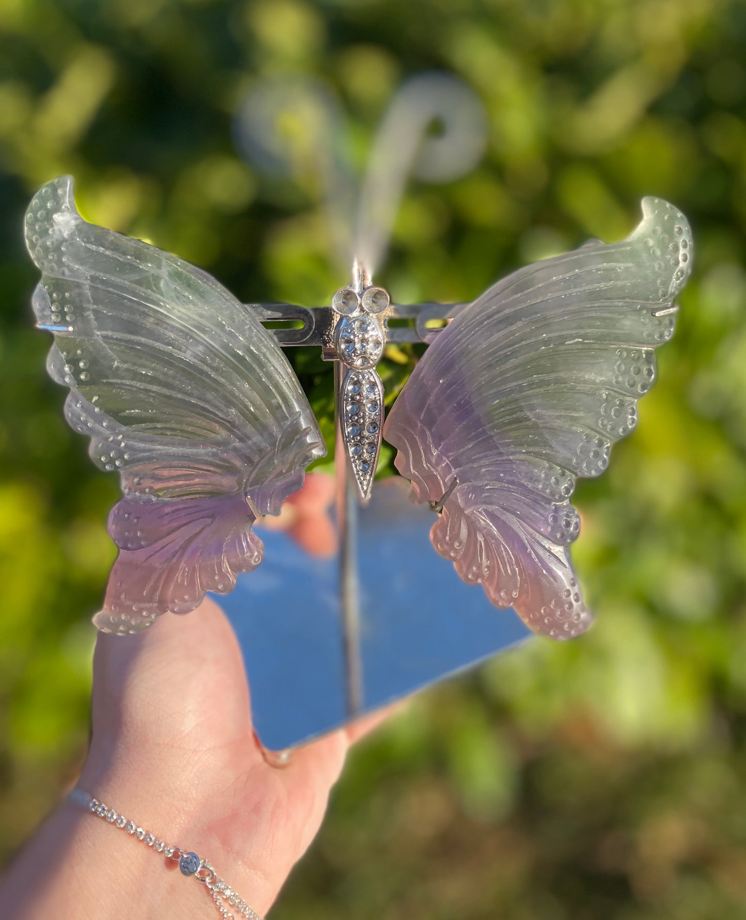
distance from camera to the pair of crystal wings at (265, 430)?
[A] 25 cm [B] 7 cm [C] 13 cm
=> A
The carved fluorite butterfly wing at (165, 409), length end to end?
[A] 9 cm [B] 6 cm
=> A
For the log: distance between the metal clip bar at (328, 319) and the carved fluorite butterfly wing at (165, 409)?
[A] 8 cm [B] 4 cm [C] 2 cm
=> B
